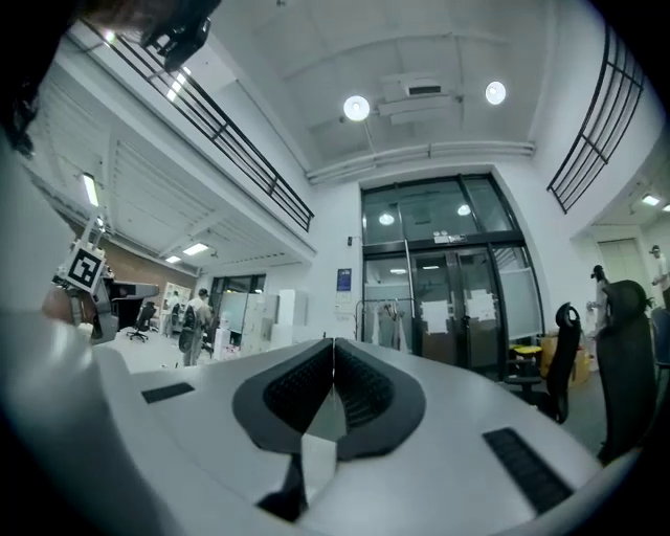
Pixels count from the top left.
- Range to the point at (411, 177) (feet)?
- About 10.9 feet
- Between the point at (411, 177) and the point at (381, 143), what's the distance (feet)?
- About 4.3 feet
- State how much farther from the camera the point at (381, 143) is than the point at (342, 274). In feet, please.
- About 1.9 feet
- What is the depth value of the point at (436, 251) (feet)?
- About 8.7 feet
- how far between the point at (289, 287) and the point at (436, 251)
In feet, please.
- About 10.0 feet
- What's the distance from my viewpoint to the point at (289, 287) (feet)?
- About 11.1 feet
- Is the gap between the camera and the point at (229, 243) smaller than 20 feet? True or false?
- True
